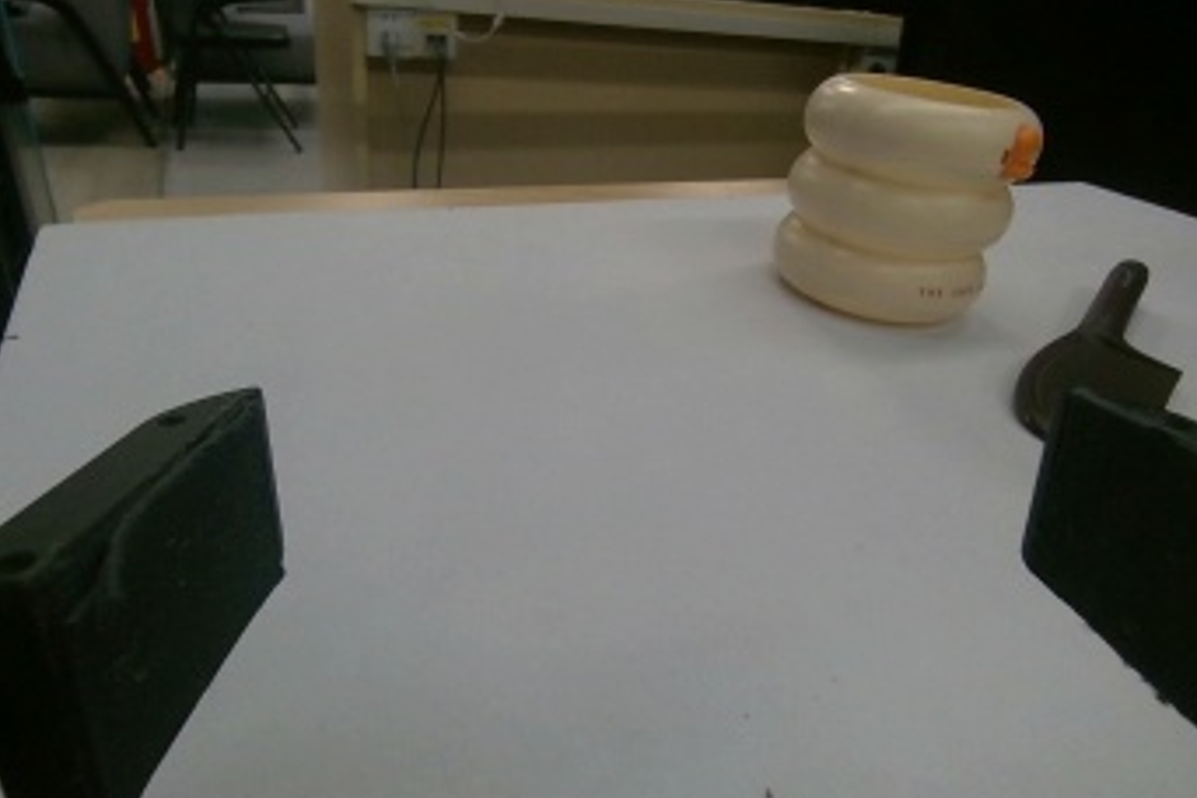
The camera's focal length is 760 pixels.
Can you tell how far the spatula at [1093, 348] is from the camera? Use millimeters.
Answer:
Estimated at 331 mm.
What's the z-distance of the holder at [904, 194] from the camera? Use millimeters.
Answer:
I'd estimate 327 mm.
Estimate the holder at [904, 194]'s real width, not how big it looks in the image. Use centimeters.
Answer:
Somewhere near 9.9 cm.
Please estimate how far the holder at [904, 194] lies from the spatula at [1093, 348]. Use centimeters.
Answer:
Straight line: 10.8 cm.
